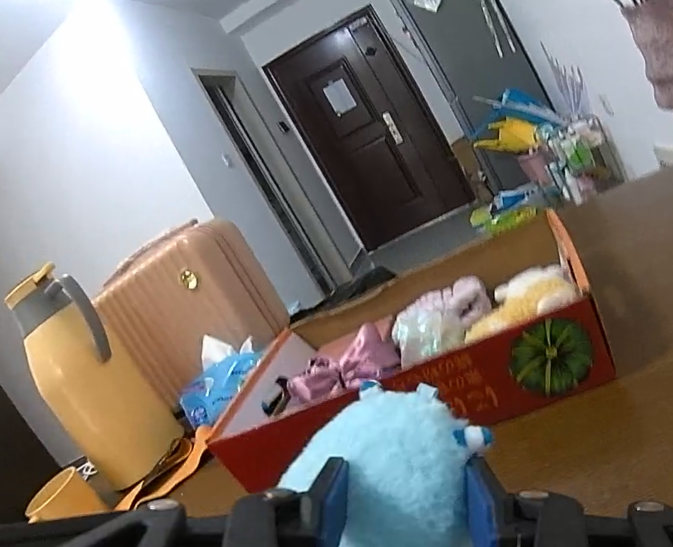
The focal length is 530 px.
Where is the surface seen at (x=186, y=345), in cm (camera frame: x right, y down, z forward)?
(-22.5, 10.2, 76.7)

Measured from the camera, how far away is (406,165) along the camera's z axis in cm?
487.2

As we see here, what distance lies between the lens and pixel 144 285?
29.64 inches

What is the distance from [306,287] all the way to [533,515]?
12.202 ft

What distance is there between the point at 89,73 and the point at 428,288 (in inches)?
123.67

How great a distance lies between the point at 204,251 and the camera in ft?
2.413

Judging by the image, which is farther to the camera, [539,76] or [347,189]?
[347,189]

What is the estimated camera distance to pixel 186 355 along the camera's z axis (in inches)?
30.42

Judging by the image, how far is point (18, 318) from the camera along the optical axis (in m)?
0.642

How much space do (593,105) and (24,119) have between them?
339.0 cm

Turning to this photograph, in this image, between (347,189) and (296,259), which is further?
(347,189)

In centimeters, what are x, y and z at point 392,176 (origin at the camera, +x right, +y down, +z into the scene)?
(50.6, -91.0, 493.5)

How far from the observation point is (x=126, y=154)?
300.8 cm

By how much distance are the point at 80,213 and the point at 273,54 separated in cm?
252.8

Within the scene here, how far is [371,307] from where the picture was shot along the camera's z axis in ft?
1.943

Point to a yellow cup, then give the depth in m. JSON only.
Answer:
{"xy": [65, 494], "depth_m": 0.557}

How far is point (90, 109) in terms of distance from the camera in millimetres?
2971

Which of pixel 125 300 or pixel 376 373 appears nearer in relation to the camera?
pixel 376 373

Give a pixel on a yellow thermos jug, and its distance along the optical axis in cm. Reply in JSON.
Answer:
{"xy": [84, 374], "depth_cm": 63.5}
